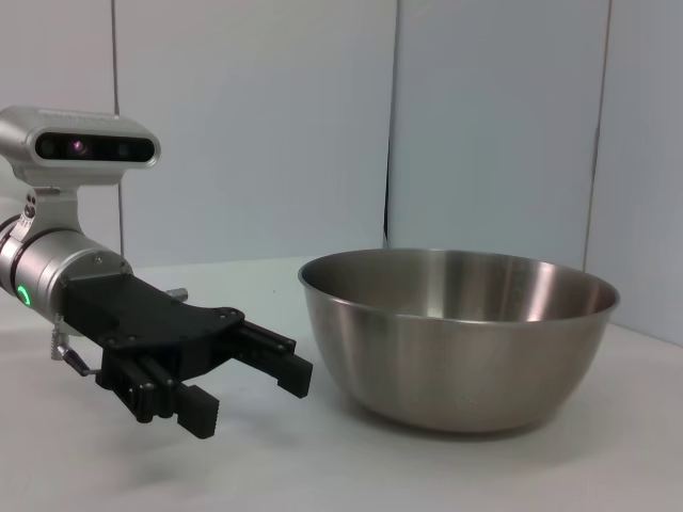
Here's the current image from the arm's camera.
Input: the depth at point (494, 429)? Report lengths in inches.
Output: 16.2 inches
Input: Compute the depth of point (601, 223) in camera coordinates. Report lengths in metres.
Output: 0.682 metres
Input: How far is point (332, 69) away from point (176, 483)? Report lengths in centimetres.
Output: 70.6 centimetres
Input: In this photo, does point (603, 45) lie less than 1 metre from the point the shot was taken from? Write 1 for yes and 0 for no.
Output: 1
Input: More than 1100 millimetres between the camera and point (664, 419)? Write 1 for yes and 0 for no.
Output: 0
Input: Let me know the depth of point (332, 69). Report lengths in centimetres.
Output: 94.5 centimetres
